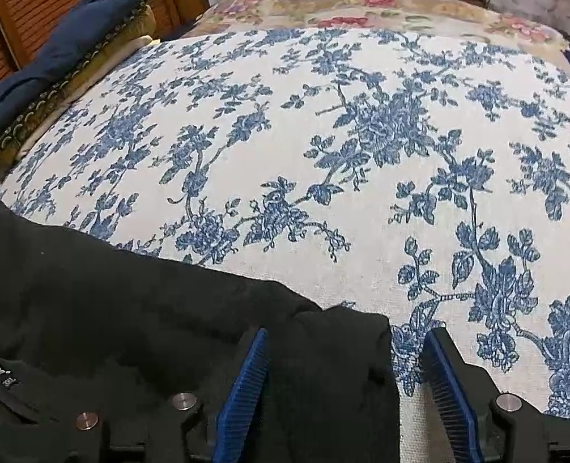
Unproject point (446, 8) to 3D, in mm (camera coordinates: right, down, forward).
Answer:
(490, -744, 901)

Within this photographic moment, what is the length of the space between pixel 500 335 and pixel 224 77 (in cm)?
25.3

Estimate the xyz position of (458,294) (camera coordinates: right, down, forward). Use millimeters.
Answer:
(65, 24, 121)

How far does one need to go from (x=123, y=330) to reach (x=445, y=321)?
0.130m

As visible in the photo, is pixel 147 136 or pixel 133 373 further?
pixel 147 136

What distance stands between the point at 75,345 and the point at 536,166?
24.7cm

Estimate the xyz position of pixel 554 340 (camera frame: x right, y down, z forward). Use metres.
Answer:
(0.099, 0.041, 0.099)

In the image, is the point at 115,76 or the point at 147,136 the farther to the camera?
the point at 115,76

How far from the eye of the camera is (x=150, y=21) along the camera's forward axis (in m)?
0.397

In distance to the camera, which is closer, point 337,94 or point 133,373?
point 133,373

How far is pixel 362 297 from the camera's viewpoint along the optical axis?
130 mm

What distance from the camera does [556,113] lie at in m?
0.173

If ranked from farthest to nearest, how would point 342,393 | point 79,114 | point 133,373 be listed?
1. point 79,114
2. point 133,373
3. point 342,393

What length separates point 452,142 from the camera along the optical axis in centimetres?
16.9

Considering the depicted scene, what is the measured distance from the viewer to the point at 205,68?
27.4 cm

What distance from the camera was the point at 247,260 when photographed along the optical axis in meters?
0.153

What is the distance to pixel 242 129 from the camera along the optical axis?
209mm

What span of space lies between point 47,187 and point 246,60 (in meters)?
0.189

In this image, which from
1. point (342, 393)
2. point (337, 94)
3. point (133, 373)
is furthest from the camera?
point (337, 94)

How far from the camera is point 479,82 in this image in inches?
7.90

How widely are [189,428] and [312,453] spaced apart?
0.143ft

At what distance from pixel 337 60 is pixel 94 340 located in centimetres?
23.2

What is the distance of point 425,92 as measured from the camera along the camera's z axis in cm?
20.0
